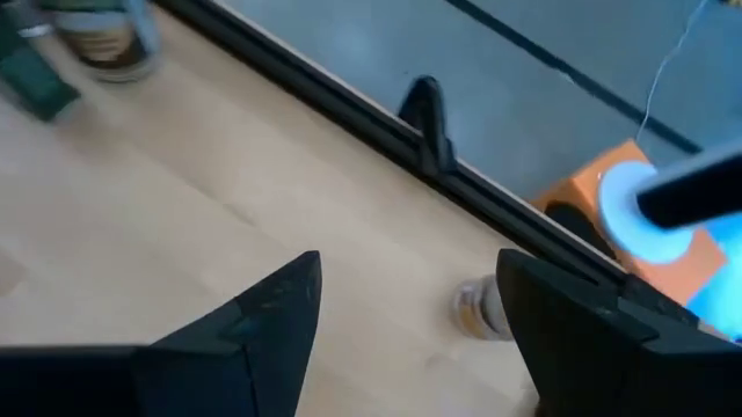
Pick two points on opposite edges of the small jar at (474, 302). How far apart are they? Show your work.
Actual size ≈ 4.2 cm
Edge pixels: (468, 280), (486, 339)
Size in the image = √((486 - 468)² + (339 - 280)²) = 62 px
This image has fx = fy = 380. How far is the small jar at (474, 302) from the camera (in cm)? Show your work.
Depth = focal length × actual size / size in the image = 380 × 4.2 / 62 = 25.7 cm
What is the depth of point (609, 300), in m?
0.07
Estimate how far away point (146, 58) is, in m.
0.26
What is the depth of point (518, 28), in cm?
165.0
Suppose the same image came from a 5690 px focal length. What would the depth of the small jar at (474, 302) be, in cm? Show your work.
Depth = focal length × actual size / size in the image = 5690 × 4.2 / 62 = 385.5 cm
